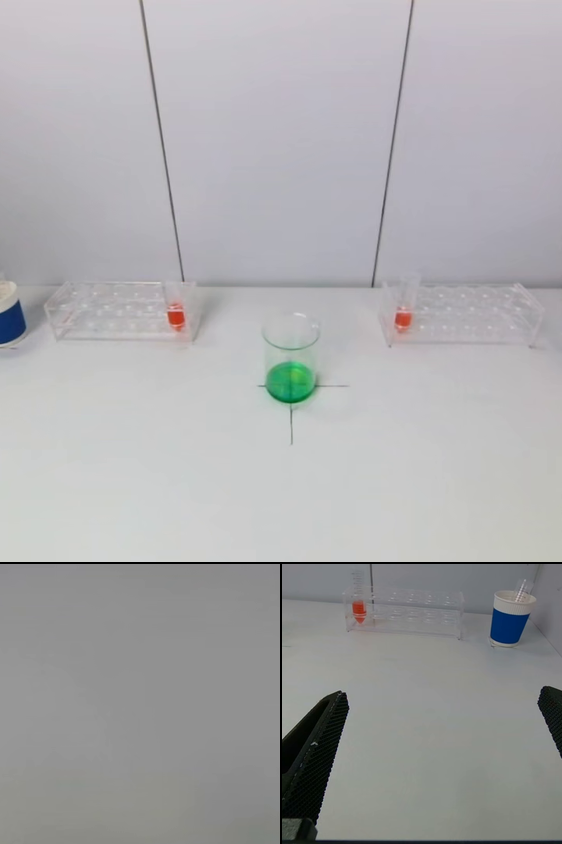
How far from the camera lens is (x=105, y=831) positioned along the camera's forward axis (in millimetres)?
259

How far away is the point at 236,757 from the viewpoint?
11.76 inches

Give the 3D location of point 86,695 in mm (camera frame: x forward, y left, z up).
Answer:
(320, 29, 5)

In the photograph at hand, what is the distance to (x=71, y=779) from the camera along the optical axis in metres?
0.277

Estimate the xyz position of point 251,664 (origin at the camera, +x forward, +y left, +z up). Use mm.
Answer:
(351, -60, 22)

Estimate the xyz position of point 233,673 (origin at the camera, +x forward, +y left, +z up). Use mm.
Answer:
(344, -49, 17)

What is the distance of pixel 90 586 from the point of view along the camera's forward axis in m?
0.396

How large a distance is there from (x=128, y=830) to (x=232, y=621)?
170 millimetres

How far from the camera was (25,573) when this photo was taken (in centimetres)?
40.2

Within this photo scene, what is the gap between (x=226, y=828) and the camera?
10.55 inches

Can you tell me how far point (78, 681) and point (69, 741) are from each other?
0.144ft

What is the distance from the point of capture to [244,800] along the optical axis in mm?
280

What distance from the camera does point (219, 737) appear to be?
307 mm

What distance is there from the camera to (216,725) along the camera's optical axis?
1.027 feet
